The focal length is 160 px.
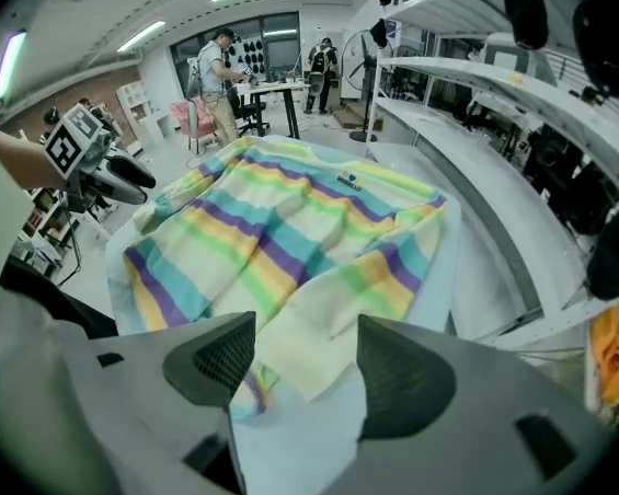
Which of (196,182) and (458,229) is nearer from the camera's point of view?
(458,229)

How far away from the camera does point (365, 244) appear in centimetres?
22.2

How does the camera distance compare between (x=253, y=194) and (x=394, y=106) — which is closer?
(x=253, y=194)

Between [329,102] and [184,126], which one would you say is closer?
[184,126]

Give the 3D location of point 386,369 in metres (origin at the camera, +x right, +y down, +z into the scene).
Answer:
(0.036, 0.059, 0.066)

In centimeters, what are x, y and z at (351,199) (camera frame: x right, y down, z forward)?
(7.4, -8.4, 28.0)

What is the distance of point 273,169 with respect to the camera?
0.340m

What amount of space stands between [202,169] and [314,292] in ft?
1.325

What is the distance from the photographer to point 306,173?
0.341 metres

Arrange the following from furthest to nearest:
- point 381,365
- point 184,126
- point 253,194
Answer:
point 184,126 > point 253,194 > point 381,365

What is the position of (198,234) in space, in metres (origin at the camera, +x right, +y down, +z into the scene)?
(-0.190, -0.020, 0.251)

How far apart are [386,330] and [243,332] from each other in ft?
0.235

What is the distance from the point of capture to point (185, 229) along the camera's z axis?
0.257m

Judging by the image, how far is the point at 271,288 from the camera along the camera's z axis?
0.654ft

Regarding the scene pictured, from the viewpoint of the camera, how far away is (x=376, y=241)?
21.9 cm

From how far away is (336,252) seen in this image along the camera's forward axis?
218mm

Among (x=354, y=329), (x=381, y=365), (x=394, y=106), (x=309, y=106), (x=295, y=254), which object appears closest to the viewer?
(x=381, y=365)

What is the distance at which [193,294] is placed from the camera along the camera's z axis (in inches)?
7.66

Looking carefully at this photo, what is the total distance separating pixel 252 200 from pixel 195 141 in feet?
10.874

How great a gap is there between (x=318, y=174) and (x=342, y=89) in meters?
4.406

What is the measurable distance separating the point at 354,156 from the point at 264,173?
0.240 metres

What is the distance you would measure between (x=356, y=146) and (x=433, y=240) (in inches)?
83.60

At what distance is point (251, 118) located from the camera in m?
2.187
